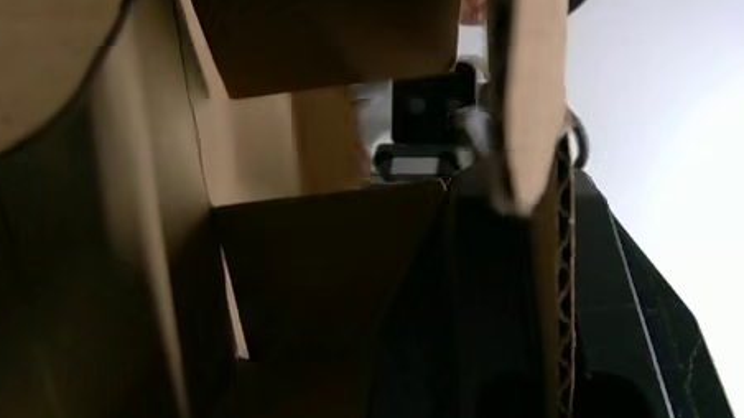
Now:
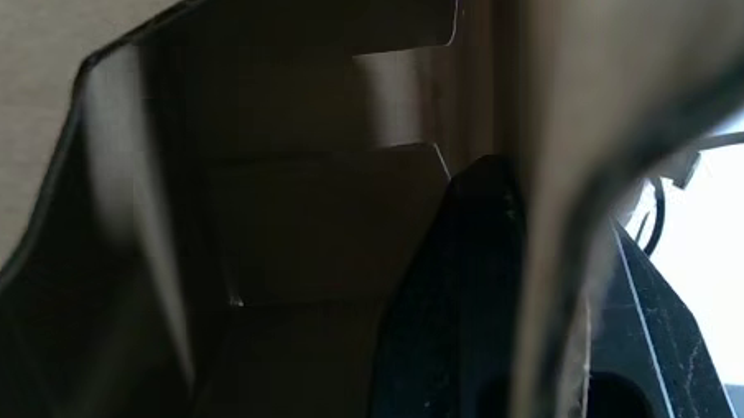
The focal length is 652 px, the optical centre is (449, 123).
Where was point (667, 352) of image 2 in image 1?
on the gripper
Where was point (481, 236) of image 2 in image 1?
on the gripper
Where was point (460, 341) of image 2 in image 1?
on the gripper
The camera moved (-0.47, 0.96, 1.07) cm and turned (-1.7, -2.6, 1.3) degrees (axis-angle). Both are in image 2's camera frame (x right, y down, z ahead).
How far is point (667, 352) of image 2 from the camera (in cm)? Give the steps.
Same point in image 1: it moves with the camera, so can't triangulate
Depth by eye ≈ 6.2 cm
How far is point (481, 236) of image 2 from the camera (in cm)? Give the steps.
Same point in image 1: it moves with the camera, so can't triangulate
Depth by eye ≈ 7.0 cm
